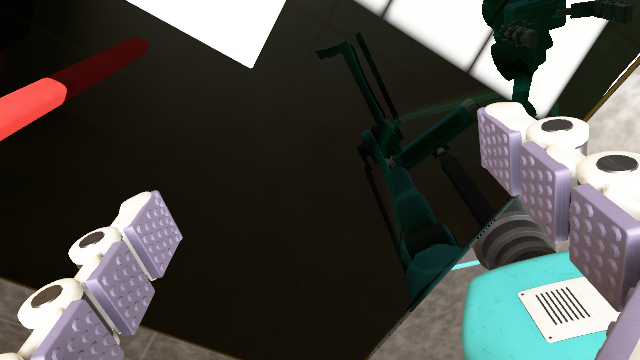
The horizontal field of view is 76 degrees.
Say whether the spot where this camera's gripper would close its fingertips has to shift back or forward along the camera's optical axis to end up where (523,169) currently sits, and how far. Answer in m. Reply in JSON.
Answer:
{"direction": "back", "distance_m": 0.036}

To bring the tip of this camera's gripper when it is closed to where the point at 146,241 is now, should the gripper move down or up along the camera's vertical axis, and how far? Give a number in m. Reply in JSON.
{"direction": "down", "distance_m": 0.021}

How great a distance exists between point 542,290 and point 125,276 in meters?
0.706

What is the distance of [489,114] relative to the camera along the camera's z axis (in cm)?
13.2

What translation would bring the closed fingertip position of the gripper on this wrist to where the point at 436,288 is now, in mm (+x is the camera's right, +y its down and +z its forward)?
(462, 431, 1477)

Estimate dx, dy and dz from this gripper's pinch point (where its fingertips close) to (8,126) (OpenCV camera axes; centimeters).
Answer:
(-26.7, -4.5, 20.2)

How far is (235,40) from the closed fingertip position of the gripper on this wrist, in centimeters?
23.8

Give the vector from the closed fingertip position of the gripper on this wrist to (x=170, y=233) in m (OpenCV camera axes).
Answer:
(-0.055, 0.021, 0.002)

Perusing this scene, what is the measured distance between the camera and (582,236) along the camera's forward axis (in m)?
0.091

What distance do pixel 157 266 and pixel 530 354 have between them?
620mm

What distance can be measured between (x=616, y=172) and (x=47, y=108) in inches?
18.49

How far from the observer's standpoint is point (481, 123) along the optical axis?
0.138 metres

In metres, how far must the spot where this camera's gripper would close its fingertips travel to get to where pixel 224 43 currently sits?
0.240

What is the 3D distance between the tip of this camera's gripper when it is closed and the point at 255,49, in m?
0.234

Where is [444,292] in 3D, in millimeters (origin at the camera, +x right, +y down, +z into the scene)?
(497, 449, 1638)

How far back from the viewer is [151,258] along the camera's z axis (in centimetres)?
13.6

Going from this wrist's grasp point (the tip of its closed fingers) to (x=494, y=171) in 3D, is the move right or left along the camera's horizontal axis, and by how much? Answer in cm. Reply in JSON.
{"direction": "right", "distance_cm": 5.8}

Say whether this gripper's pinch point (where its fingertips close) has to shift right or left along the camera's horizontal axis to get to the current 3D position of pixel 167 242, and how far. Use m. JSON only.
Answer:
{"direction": "left", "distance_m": 0.054}

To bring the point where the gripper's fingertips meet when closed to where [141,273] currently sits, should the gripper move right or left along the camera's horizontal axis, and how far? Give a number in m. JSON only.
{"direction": "left", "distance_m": 0.055}

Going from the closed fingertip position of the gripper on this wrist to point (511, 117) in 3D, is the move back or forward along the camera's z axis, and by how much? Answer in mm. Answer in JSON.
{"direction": "back", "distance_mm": 25}
